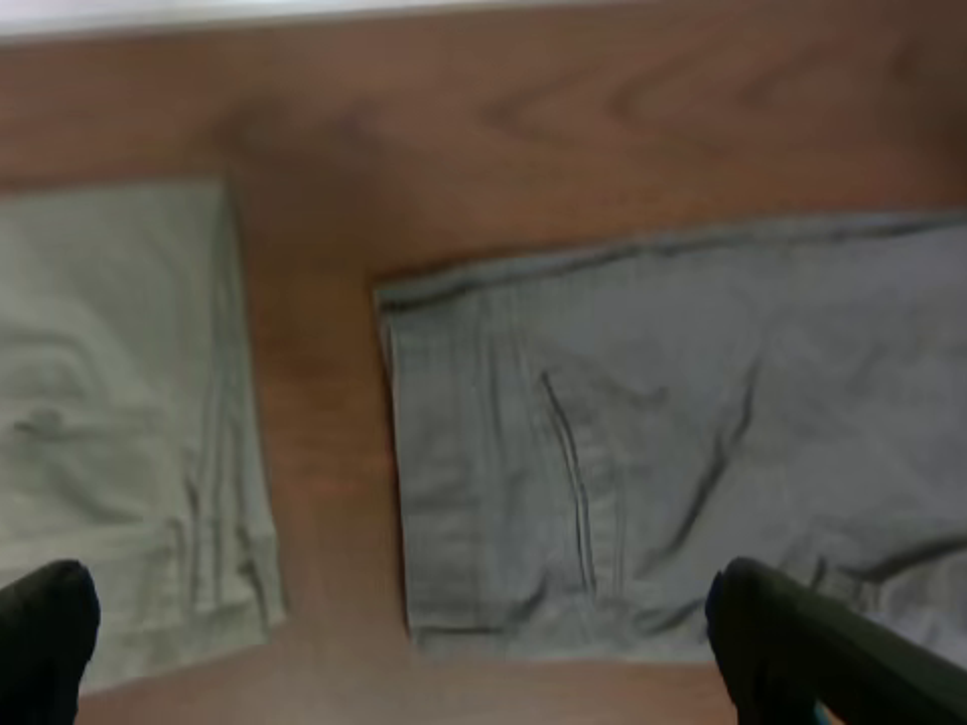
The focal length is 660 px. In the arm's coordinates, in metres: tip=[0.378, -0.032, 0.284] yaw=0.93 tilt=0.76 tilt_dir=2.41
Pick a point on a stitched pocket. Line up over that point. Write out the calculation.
Stitched pocket: pixel (581, 494)
Going straight down, the gripper lands at: (357, 570)
Offset right in the picture ~ 0.125 m
Offset up in the picture ~ 0.043 m
Picture right, in the arm's axes = (cos(yaw), sin(yaw)) = (cos(0.93), sin(0.93)) = (0.598, 0.802)
Picture up, in the arm's axes = (-sin(yaw), cos(yaw)) = (-0.802, 0.598)
Move = offset right * picture right + offset up * picture up = 0.125 * (0.598, 0.802) + 0.043 * (-0.802, 0.598) = (0.040, 0.126) m
New position = tip + move = (0.378, -0.032) + (0.040, 0.126) = (0.418, 0.094) m
Distance to move = sqrt(0.040**2 + 0.126**2) = 0.132 m
Lined up before the move (within 0.02 m)? 0.132 >= 0.02, so no
